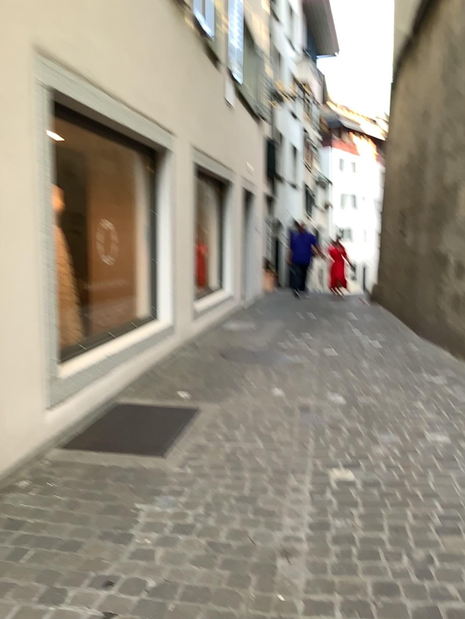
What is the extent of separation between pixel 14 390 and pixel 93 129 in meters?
1.90

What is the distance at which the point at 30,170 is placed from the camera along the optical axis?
117 inches

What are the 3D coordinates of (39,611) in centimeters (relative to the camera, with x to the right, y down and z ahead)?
(-64, 100, 196)

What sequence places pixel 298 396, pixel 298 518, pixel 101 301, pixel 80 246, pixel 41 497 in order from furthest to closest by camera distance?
pixel 298 396 → pixel 101 301 → pixel 80 246 → pixel 41 497 → pixel 298 518

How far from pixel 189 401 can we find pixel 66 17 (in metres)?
2.62

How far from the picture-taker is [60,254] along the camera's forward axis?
329 centimetres

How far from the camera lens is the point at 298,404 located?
419 centimetres

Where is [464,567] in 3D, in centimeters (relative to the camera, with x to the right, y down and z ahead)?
(87, 97, 222)

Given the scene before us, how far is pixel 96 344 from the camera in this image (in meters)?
4.16

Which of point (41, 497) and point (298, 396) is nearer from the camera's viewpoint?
point (41, 497)

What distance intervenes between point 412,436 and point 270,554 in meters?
1.61

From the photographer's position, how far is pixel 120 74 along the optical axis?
398cm

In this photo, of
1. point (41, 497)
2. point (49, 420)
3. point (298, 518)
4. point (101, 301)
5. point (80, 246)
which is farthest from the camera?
point (101, 301)

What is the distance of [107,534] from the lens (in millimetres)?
2439

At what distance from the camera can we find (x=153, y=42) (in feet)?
15.6

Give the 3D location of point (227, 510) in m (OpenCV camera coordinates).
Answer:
(-0.02, 0.92, 2.68)

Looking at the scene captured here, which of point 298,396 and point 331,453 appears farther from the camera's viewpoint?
point 298,396

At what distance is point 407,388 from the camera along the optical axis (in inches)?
174

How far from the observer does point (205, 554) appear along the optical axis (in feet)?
7.55

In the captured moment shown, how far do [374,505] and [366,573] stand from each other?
0.58 meters

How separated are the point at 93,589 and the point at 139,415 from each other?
1921mm

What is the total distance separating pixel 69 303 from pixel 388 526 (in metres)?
2.10

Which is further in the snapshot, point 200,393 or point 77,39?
point 200,393
